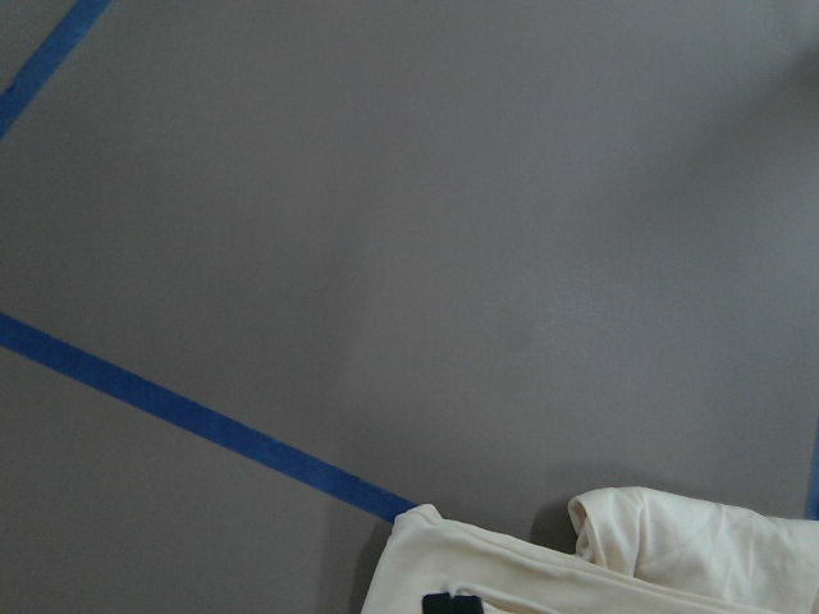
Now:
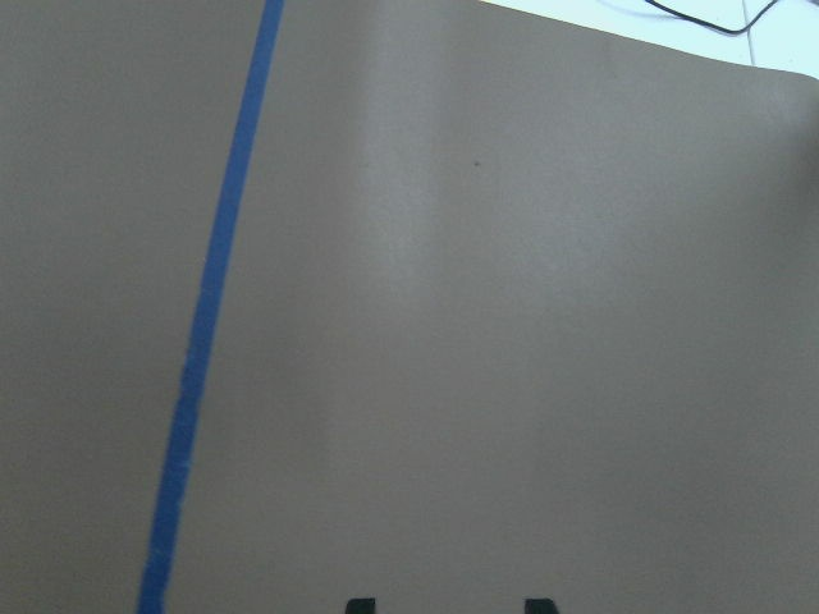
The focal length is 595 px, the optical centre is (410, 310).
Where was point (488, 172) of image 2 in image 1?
out of view
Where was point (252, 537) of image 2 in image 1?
[119, 123]
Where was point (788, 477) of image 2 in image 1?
[659, 309]
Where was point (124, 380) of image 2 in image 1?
out of view
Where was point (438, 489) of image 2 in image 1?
[317, 166]
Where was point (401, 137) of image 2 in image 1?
out of view
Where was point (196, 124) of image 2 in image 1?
out of view
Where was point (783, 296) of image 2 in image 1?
[722, 167]
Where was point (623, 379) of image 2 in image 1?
[537, 161]
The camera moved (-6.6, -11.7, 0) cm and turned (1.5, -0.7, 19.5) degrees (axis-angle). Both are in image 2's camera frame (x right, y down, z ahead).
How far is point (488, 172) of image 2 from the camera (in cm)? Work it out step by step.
In image 1: out of view, so can't triangulate
Depth by eye ≈ 31.9 cm
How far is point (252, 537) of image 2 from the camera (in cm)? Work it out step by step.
In image 1: (119, 123)
Lens distortion: small
With the camera's turn undone = (119, 123) rotated by (-1.5, 0.7, -19.5) degrees = (87, 246)
Disparity in y = 246 − 537 = -291 px
Pixels from centre = 246 − 310 = -64 px
Depth = (focal length × move down − pixels from centre × move ahead) ÷ disparity = (595 × (-11.7) − (-64) × 0) ÷ (-291) = (-6961.5 − 0) ÷ (-291) = -6961.5 ÷ (-291) = 23.9 cm
